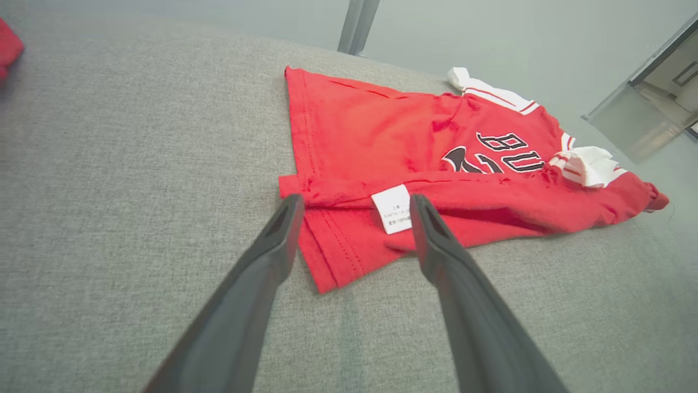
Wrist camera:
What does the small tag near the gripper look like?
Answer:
It is a white rectangular tag with a few small lines of dark print.
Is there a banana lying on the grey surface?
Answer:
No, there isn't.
Where along the depth axis is the surface at column 240, row 177, counting from the camera?
Answer:
18.5 cm.
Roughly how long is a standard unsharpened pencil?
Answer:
About 19 centimetres.
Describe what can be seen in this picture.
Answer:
A partly folded sports shirt lies on a grey fabric-covered surface, with the two dark fingers of a gripper reaching in from the bottom. A bit of something red shows at the left edge, and a pale, smooth surface lies behind.
How far from the garment at column 381, row 142 is the surface at column 224, row 258?
Answer:
16.5 cm.
From the camera, how far is the garment at column 381, row 142?
Answer:
24.9 cm.
